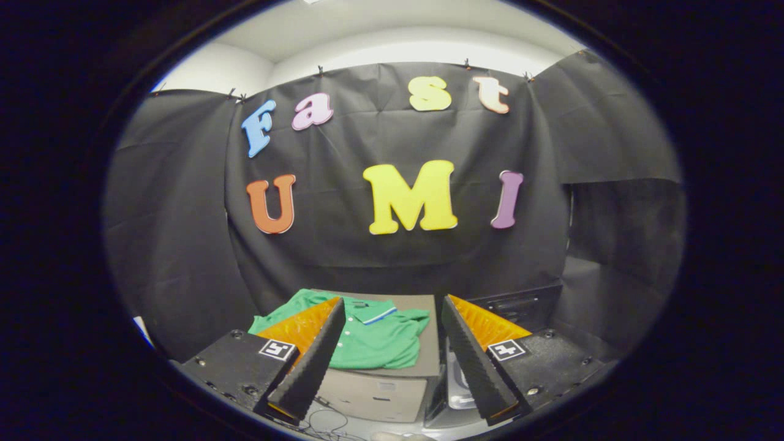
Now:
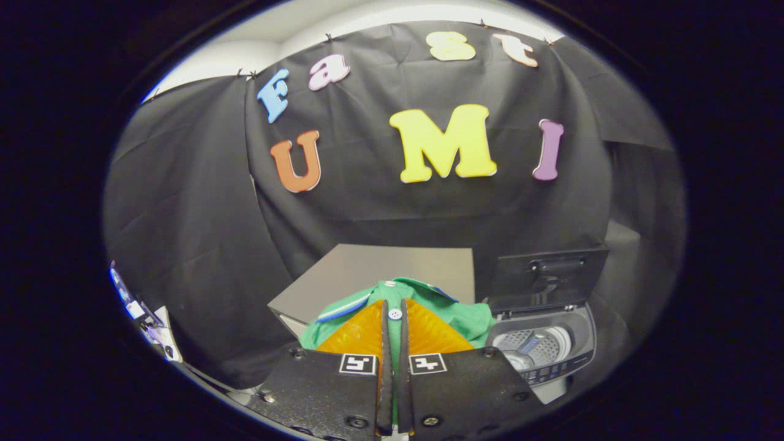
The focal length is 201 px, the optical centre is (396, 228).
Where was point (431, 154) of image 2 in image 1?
[398, 208]
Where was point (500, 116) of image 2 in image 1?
[464, 169]
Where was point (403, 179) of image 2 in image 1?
[371, 231]
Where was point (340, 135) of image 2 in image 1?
[315, 182]
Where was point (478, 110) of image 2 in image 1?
[444, 166]
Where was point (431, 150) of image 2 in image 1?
[399, 205]
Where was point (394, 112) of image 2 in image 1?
[367, 165]
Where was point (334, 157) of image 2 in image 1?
[308, 204]
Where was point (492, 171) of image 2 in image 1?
[453, 224]
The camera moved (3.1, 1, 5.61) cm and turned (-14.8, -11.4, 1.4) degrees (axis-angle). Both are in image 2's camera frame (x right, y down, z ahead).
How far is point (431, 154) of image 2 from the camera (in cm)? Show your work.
Same point in image 1: (398, 208)
Lens distortion: too large to triangulate
Depth ≈ 66.9 cm
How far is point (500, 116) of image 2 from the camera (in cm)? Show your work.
Same point in image 1: (464, 169)
Lens distortion: too large to triangulate
Depth ≈ 54.7 cm
